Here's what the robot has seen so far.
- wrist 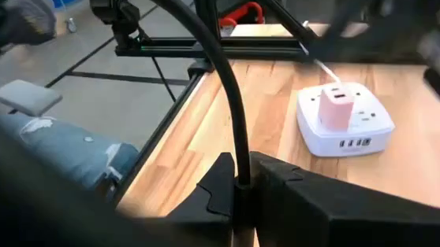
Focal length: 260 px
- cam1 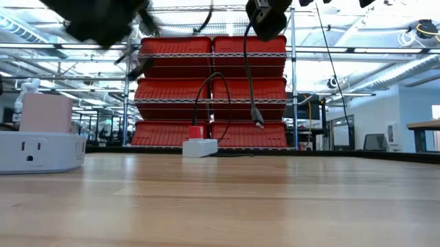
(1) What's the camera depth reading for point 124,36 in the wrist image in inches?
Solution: 24.8
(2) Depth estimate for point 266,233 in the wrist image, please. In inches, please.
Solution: 2.8
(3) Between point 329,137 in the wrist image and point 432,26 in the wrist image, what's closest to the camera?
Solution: point 432,26 in the wrist image
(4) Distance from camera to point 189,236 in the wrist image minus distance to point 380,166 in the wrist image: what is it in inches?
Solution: -11.3
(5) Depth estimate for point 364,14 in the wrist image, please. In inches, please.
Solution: 7.4
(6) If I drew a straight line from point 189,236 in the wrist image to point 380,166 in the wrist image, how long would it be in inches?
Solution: 13.9
